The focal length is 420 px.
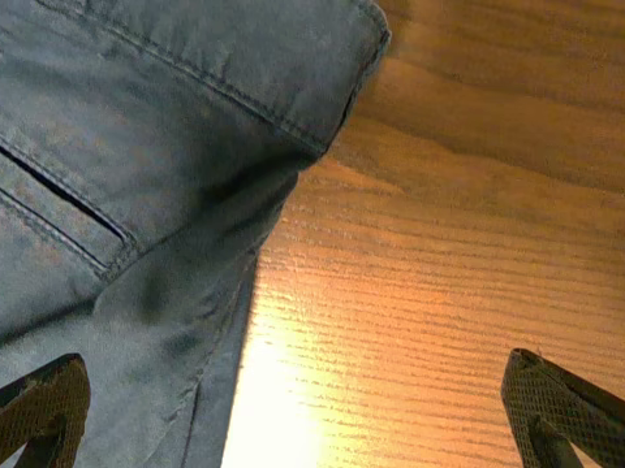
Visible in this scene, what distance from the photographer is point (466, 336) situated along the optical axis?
0.177m

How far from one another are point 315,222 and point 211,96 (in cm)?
6.1

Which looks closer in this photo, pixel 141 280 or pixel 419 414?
pixel 141 280

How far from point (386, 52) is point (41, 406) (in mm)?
155

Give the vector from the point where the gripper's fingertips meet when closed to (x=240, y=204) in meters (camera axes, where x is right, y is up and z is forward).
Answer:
(-0.022, 0.045, 0.063)

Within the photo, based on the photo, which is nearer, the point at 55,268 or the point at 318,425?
the point at 55,268

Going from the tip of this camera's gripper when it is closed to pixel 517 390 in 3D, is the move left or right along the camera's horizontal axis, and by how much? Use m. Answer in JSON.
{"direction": "right", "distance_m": 0.048}

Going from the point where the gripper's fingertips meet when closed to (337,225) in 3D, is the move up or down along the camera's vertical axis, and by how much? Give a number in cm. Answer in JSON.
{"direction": "up", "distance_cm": 3.8}

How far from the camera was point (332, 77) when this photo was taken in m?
0.155

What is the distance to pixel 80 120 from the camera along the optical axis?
0.151m

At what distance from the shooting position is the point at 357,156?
0.542 ft

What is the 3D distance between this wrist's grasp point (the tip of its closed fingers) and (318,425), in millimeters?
94

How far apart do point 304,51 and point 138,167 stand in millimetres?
74

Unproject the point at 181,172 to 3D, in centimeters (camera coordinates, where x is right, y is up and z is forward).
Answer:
(-4.8, 2.3, 15.4)

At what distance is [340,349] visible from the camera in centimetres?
17.3

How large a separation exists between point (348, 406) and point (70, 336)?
0.114 m

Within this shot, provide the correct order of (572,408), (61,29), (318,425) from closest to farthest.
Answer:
(572,408) → (61,29) → (318,425)

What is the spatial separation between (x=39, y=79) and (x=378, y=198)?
0.442 ft

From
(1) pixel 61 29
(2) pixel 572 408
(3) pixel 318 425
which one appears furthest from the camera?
(3) pixel 318 425

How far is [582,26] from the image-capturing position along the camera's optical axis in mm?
166

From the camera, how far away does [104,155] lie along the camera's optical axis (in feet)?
0.498

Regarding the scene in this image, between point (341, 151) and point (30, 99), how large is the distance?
4.64 inches

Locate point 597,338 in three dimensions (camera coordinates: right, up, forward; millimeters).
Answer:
(118, -44, 181)

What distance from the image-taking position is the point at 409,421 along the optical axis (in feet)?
0.588

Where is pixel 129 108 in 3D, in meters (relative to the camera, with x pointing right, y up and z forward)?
(-0.067, 0.046, 0.151)

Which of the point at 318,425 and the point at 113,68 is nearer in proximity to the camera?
the point at 113,68

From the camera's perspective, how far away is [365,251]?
0.170 metres
